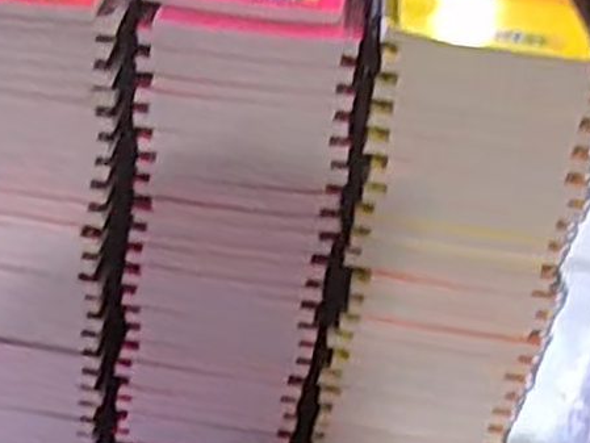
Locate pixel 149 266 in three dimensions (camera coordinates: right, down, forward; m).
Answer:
(-0.065, 0.020, 0.428)

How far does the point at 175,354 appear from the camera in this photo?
454mm

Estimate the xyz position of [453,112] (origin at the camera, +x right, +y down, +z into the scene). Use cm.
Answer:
(6.2, -4.3, 37.9)

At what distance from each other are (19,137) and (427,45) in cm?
16.7

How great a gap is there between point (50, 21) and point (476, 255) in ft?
0.651

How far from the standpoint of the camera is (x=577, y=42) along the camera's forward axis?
1.233ft

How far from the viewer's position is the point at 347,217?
1.341 ft

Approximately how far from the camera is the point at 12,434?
0.489 m

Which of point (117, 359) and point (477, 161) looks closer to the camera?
point (477, 161)

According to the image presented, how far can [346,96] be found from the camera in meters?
0.383

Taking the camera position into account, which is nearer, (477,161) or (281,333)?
(477,161)

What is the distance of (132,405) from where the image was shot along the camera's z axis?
47.1 cm

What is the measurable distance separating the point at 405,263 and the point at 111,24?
6.24 inches

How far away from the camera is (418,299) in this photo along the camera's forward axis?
16.73 inches

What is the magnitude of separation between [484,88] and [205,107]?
11.0cm

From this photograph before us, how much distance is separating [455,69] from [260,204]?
0.100 m

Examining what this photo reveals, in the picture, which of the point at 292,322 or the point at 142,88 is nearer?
the point at 142,88

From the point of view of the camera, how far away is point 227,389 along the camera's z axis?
461mm

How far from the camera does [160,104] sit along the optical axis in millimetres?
387

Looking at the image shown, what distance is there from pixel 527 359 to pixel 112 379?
0.195 meters

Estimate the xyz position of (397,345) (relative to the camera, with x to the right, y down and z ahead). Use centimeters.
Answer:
(4.6, 5.6, 43.8)
